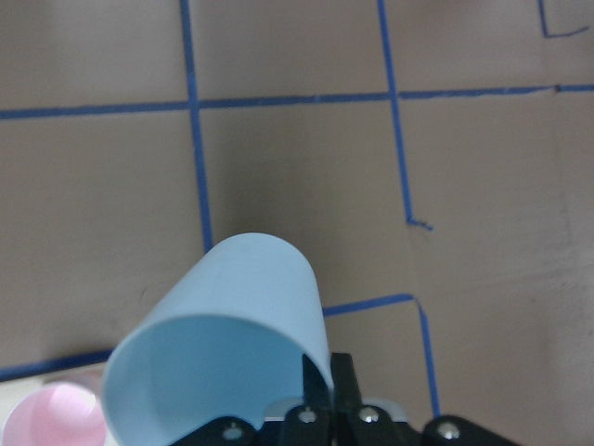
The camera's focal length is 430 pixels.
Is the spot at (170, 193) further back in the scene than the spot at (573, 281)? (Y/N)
N
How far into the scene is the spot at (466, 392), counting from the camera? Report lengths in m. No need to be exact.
0.52
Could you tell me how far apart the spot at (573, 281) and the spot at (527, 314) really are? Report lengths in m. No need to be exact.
0.09
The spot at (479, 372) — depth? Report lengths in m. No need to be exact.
0.52
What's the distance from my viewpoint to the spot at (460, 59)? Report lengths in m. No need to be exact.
0.56
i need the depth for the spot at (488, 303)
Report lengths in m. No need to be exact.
0.54
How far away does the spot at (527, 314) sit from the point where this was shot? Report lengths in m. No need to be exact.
0.55
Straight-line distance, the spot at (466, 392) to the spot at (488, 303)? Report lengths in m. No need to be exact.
0.11
